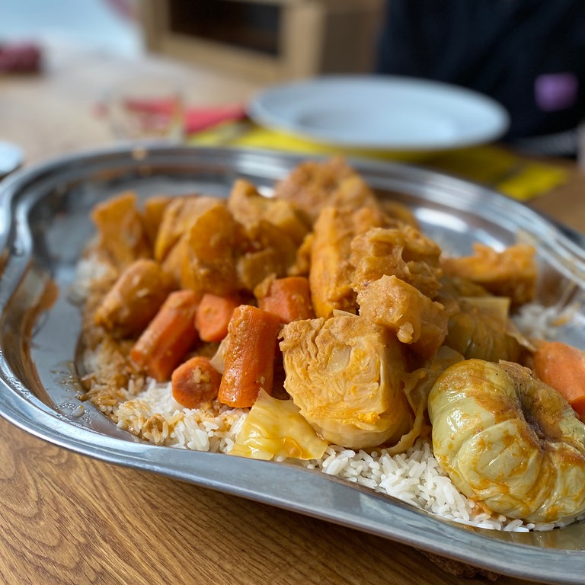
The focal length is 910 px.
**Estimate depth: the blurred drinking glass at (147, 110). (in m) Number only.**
0.840

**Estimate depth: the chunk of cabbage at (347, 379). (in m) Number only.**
0.505

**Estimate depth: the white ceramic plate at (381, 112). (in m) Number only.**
0.865

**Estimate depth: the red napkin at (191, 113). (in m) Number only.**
0.907

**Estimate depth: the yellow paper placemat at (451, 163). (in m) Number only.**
0.809

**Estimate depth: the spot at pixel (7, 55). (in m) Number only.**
1.038

